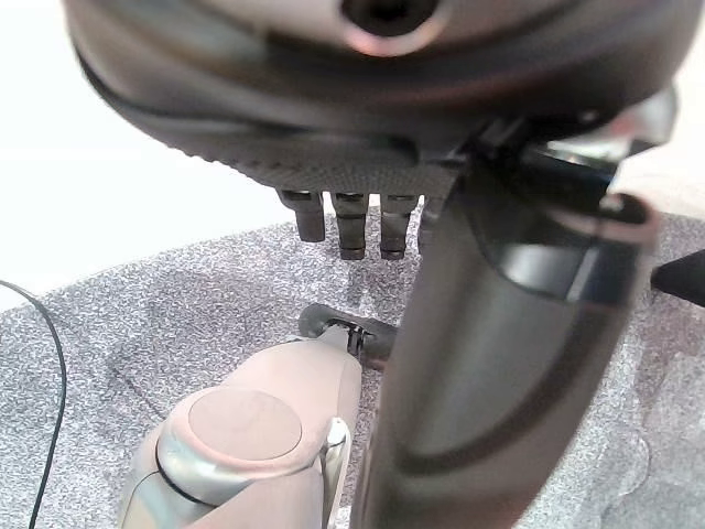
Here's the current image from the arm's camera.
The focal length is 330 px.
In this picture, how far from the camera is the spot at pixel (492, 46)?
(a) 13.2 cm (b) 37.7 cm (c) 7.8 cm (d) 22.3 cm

c

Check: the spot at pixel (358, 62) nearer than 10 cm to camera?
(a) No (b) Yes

b

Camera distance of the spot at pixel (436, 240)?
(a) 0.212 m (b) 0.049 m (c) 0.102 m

c

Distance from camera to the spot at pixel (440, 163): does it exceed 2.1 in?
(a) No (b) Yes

b

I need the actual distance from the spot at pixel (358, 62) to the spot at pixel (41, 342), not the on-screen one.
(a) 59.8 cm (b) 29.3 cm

a

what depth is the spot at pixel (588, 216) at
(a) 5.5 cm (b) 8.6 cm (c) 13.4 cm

b

